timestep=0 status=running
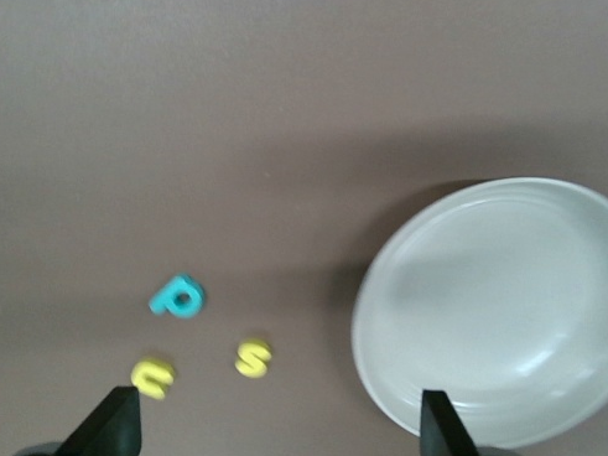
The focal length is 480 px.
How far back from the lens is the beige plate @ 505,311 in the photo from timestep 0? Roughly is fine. Approximately 0.32 m
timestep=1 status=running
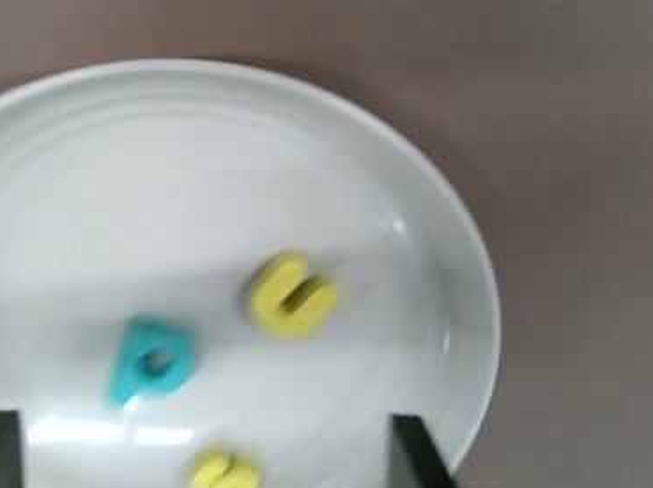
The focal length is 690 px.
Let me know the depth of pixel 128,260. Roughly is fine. Approximately 0.21 m
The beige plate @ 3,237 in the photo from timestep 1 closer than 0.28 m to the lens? Yep
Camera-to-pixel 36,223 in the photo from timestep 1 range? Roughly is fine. Approximately 0.20 m
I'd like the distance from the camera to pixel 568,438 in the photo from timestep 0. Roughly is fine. Approximately 0.36 m
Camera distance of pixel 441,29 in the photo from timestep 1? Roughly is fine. Approximately 0.20 m
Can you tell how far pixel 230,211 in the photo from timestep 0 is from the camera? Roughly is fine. Approximately 0.30 m
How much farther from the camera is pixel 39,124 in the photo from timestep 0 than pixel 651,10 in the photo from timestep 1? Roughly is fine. 0.07 m
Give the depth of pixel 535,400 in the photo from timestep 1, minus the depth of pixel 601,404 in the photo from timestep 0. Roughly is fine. -0.06 m
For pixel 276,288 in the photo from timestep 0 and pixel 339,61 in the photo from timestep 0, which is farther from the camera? Pixel 276,288 in the photo from timestep 0
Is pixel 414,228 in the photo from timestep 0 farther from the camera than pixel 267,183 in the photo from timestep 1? Yep
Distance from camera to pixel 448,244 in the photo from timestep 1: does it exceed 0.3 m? Nope
